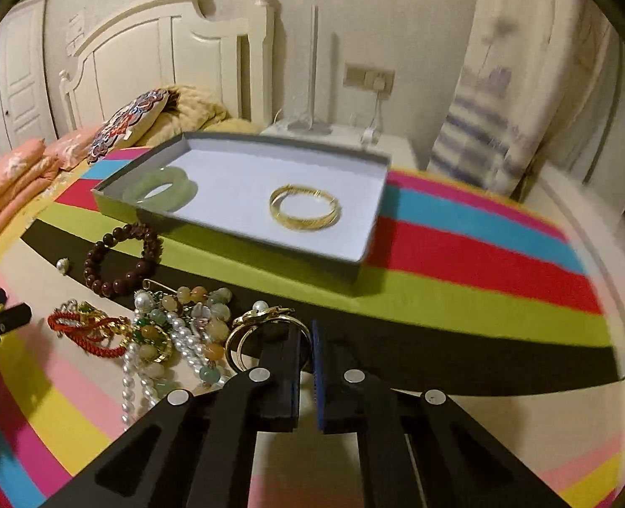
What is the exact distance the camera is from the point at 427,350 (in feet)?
0.46

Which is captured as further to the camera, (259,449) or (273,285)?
(273,285)

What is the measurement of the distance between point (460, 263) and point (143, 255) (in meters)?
0.26

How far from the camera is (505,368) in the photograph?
12.7cm

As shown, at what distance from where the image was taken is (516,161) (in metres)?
0.34

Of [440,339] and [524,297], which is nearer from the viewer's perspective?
[440,339]

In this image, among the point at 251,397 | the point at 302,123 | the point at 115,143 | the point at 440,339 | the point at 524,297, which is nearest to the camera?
the point at 251,397

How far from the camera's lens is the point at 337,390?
0.232ft

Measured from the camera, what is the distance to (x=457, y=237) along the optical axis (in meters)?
0.22

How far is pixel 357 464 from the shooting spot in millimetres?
94

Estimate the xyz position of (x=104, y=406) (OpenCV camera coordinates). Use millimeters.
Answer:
(-123, 89, 95)

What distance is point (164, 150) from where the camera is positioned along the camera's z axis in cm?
29.6

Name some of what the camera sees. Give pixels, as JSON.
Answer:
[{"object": "gold bangle", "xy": [241, 337]}]

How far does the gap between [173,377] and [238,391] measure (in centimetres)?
8.0

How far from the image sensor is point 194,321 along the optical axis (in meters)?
0.13

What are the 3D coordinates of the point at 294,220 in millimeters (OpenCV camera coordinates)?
(-14, -27, 206)

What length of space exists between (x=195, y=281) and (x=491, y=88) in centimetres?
70.4

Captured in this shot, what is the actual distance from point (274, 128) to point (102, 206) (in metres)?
0.74
